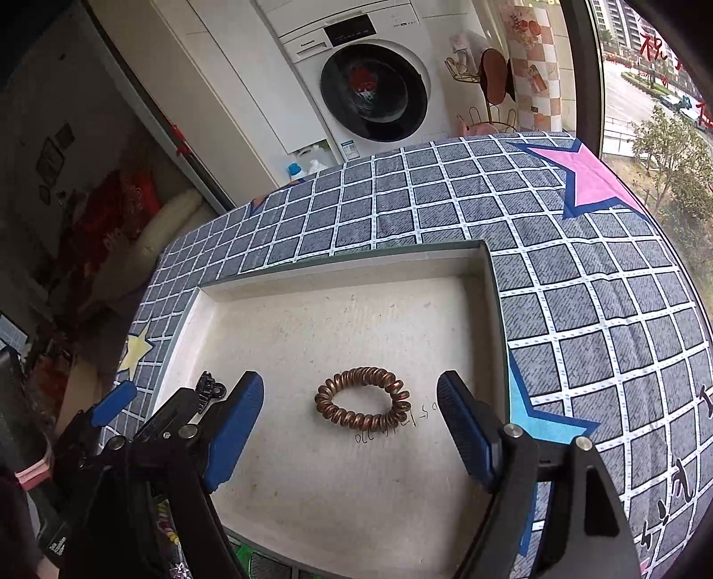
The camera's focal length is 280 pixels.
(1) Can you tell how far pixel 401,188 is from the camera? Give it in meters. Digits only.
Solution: 0.286
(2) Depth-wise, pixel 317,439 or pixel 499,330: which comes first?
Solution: pixel 499,330
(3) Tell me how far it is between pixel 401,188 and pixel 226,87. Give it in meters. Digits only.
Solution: 1.117
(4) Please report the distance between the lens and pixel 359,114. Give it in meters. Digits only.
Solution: 1.025
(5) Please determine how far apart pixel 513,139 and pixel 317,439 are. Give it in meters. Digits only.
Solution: 0.403
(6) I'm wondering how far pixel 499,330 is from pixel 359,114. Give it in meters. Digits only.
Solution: 1.248
